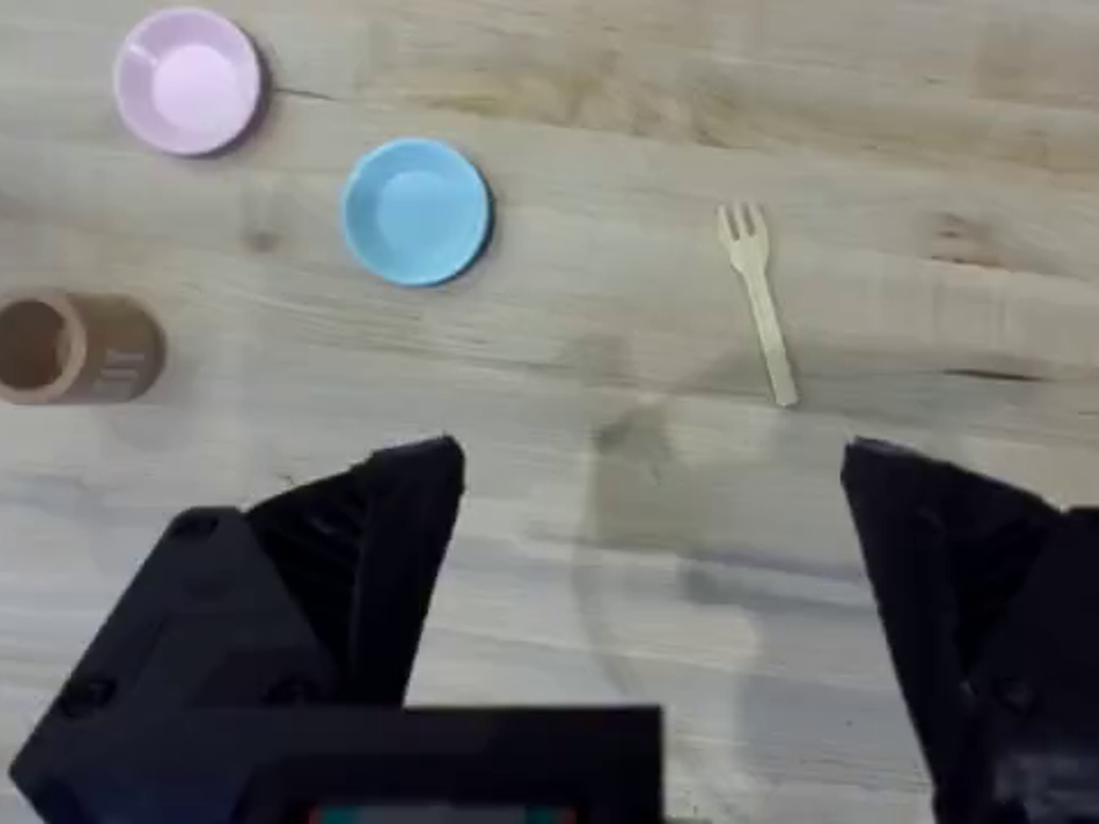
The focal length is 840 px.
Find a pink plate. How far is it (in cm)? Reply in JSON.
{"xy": [188, 78], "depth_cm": 45.6}
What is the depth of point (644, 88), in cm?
46.1
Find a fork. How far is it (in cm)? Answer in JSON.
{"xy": [758, 298], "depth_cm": 45.7}
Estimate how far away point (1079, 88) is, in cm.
46.2
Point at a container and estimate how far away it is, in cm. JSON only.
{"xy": [65, 346], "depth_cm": 43.3}
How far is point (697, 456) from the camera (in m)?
0.462
